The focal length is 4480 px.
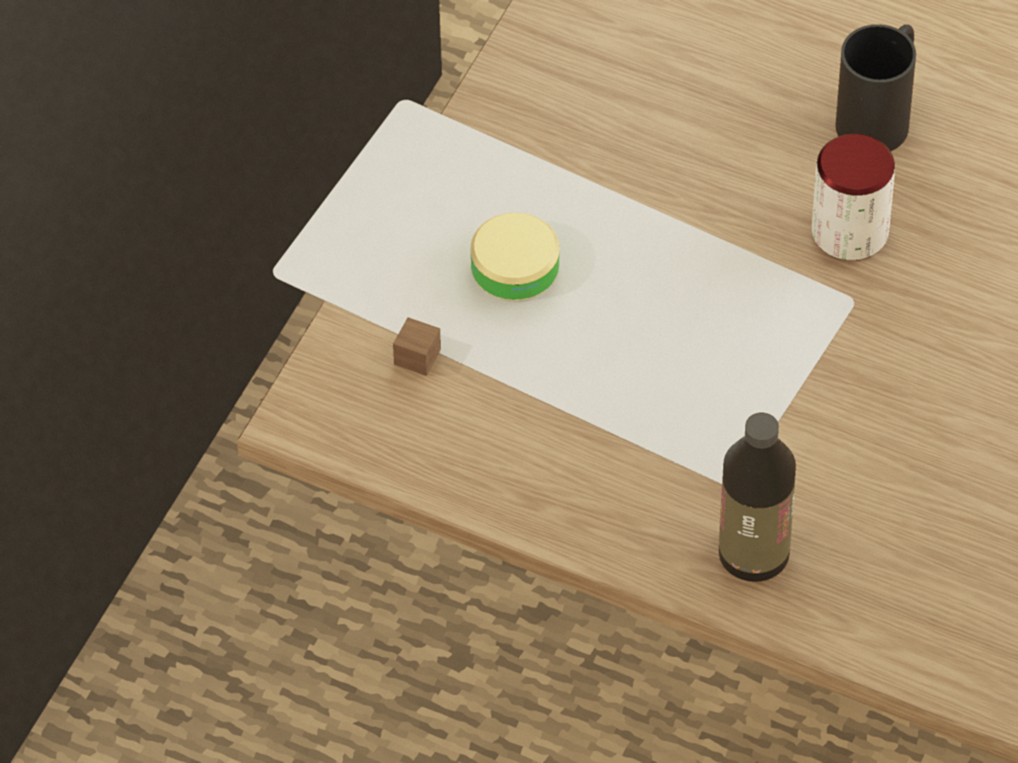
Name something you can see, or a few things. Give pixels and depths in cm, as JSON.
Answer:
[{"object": "can", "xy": [852, 197], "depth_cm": 421.5}, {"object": "block", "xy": [416, 346], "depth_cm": 420.5}]

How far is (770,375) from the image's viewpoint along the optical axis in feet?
13.86

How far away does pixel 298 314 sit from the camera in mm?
5361

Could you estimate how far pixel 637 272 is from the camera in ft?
14.09

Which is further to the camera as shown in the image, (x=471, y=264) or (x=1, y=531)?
(x=1, y=531)

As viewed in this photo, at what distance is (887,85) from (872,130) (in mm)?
69

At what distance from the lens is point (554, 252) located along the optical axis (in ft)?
14.00

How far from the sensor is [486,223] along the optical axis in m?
4.29

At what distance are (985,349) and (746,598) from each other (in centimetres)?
36.3

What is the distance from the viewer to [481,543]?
4133 millimetres

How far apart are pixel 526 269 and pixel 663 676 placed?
0.93m

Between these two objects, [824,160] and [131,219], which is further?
[131,219]

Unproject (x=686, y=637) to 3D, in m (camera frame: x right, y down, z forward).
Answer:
(0.202, 0.290, 5.093)

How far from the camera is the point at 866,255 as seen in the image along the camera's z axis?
429.4 centimetres

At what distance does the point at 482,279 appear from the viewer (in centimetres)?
426.7

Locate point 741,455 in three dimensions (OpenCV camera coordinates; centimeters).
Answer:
(20.5, 6.6, 396.8)

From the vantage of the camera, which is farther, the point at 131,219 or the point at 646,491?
the point at 131,219

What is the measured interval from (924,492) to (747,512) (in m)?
0.22
